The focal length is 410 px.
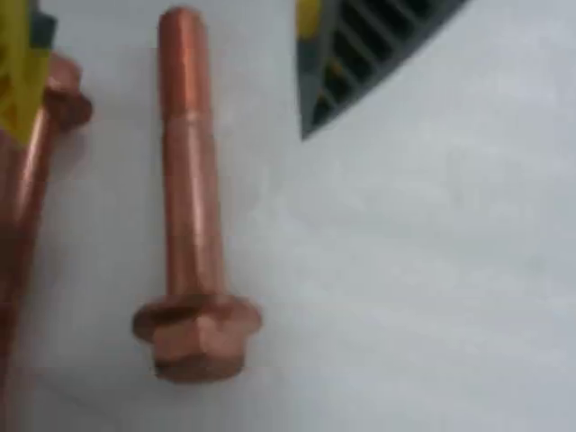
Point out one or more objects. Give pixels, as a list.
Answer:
- white paper sheet (433, 270)
- copper-coloured flanged metal bolt (193, 217)

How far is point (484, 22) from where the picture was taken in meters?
0.17

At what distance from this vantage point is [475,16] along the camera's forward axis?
0.548ft

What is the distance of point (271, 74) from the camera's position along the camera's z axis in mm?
170
